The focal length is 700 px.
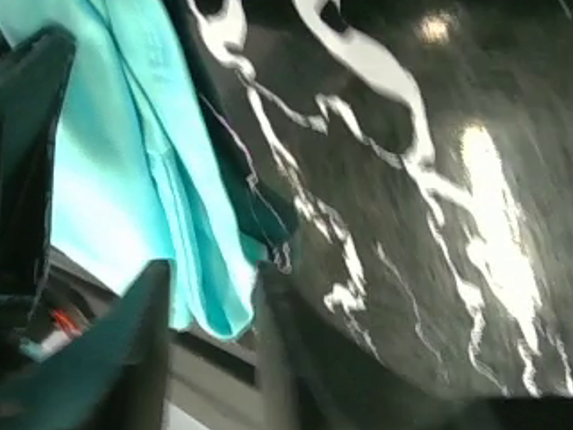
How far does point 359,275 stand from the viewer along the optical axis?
221 millimetres

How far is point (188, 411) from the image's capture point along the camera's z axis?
1.796ft

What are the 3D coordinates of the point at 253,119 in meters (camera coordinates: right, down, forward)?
(-0.010, -0.027, 0.198)

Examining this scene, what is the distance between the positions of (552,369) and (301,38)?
0.351 feet

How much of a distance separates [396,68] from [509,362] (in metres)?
0.096

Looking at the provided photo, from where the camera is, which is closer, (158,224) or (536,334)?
(536,334)

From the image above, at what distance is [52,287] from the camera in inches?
22.34

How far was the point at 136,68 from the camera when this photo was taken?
0.665ft

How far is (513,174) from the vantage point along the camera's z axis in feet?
0.484

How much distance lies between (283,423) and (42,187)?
5.11 inches

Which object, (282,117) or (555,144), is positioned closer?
(555,144)

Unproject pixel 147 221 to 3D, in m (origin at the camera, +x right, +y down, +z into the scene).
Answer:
(-0.052, 0.002, 0.257)

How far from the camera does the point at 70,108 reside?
22.8 centimetres

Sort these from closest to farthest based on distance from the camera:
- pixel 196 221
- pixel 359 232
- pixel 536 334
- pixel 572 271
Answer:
pixel 572 271 → pixel 536 334 → pixel 359 232 → pixel 196 221

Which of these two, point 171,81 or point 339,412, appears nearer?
point 339,412

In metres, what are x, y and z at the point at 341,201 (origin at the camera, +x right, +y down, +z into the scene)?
(0.015, -0.004, 0.198)

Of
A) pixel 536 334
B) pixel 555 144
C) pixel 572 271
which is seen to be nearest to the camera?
pixel 555 144

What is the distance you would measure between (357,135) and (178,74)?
0.058m

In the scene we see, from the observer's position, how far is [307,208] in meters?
0.213

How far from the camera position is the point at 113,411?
0.075 metres

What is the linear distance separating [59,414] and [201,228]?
7.08 inches

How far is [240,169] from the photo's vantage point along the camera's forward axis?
22.3 centimetres
